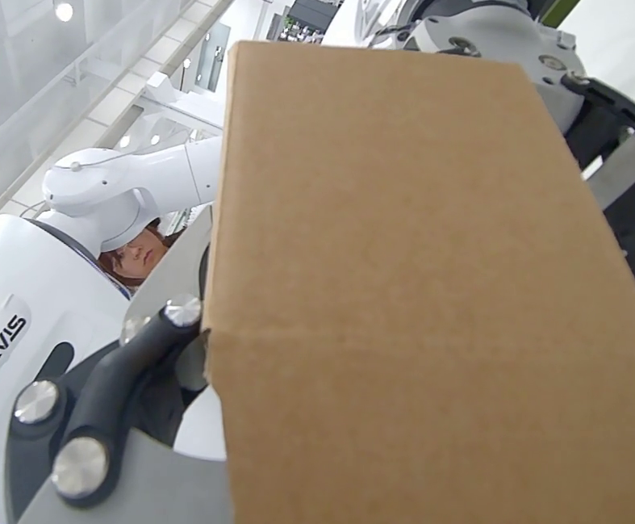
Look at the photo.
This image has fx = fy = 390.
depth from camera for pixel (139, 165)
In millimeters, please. 474 mm
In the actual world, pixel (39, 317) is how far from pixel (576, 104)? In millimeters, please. 407 mm
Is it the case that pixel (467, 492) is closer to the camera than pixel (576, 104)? Yes
